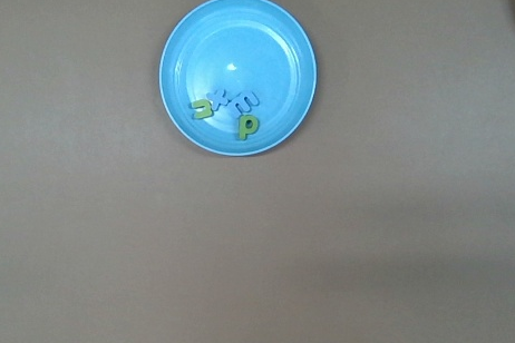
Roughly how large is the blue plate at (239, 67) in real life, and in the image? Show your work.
Real size ≈ 20.0 cm
Edges: (181, 131), (294, 19)
Size in the image = √((294 − 181)² + (131 − 19)²) = 159 px
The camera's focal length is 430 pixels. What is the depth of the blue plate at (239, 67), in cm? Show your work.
Distance = focal length × real size ÷ size in the image = 430 × 20.0 ÷ 159 = 54.1 cm
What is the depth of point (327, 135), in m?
0.575
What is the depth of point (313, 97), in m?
0.568
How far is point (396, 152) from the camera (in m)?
0.572
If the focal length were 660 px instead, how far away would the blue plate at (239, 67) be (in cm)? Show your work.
Distance = focal length × real size ÷ size in the image = 660 × 20.0 ÷ 159 = 83.0 cm
